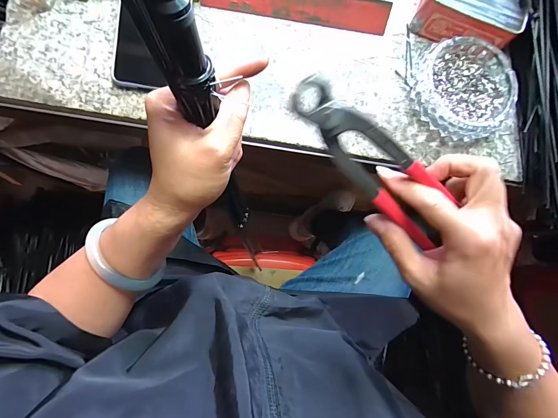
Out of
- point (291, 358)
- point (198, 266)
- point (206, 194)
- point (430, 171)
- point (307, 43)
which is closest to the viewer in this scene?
point (206, 194)

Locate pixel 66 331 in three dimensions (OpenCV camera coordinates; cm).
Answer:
(-17.1, 9.9, 23.2)

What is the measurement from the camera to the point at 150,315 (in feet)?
1.264

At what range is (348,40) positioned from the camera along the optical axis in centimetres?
36.7

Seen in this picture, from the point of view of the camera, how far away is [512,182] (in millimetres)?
364

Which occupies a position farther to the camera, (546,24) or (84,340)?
(546,24)

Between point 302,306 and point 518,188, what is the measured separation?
31.3 centimetres

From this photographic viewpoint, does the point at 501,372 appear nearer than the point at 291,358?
Yes

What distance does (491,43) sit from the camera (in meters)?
0.354

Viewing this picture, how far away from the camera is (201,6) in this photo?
1.156 ft

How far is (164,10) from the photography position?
0.404 ft

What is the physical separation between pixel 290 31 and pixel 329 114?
0.830ft

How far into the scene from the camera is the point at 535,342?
0.237 meters

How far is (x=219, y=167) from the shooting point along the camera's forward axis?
19.0cm

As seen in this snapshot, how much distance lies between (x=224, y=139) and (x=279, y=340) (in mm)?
229

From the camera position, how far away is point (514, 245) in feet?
0.708

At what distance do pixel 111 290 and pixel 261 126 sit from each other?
8.92 inches

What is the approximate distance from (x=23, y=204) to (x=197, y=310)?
1072 mm

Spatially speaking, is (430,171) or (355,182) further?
(430,171)

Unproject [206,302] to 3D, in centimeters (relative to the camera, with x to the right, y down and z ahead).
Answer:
(-7.0, 9.0, 27.8)

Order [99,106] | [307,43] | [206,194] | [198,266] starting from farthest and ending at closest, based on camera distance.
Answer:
[198,266] → [307,43] → [99,106] → [206,194]

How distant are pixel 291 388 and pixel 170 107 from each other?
0.789 ft

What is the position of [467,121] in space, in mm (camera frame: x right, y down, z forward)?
(227, -105, 348)
